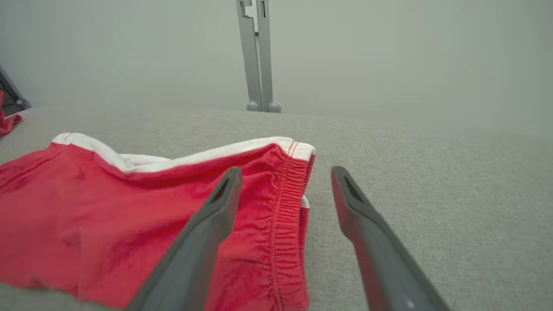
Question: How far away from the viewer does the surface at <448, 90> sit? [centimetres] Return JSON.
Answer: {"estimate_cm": 56.8}

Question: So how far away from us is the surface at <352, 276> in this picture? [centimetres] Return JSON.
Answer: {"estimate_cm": 15.9}

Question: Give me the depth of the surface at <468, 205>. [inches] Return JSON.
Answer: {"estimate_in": 8.2}

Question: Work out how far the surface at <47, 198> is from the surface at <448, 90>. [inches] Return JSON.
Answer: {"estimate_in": 30.7}

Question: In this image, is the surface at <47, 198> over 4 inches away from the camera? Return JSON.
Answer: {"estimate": true}

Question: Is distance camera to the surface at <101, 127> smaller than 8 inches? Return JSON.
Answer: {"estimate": false}

